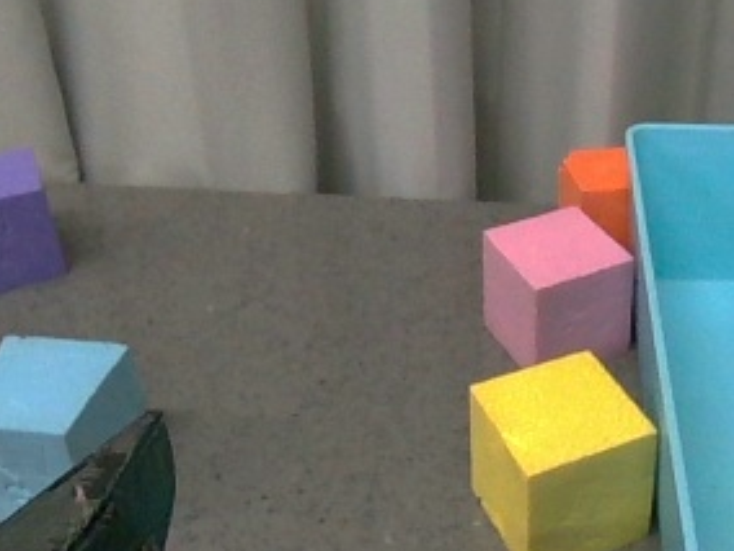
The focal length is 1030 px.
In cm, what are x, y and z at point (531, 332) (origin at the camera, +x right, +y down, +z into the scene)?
(8.5, 2.9, 53.0)

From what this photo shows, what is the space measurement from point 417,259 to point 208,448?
197 mm

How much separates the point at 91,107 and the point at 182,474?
0.340 m

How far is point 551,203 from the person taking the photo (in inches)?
29.65

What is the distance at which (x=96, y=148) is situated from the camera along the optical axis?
77.0 centimetres

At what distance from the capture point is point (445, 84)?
67.9 cm

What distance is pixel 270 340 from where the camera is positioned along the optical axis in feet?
1.955

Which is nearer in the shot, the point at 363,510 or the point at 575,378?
the point at 575,378

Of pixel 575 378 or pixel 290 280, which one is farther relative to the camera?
pixel 290 280

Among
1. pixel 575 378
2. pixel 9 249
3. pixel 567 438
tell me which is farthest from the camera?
pixel 9 249

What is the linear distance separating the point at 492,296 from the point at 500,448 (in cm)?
15.4

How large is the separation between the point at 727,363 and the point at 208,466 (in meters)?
0.275

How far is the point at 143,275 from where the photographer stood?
661 mm

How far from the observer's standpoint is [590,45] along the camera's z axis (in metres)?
0.661

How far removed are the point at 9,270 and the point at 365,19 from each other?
27.1 cm

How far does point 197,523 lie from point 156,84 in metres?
0.348

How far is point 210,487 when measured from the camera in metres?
0.501

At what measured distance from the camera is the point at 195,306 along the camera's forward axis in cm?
63.0

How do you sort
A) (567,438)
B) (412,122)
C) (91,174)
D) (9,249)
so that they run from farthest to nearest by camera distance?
(91,174), (412,122), (9,249), (567,438)

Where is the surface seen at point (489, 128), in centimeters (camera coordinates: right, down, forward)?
(8.9, -10.7, 73.5)

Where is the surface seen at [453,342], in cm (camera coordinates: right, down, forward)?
(4.9, 3.7, 58.0)

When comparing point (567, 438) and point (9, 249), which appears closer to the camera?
point (567, 438)

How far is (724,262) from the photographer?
0.605 metres
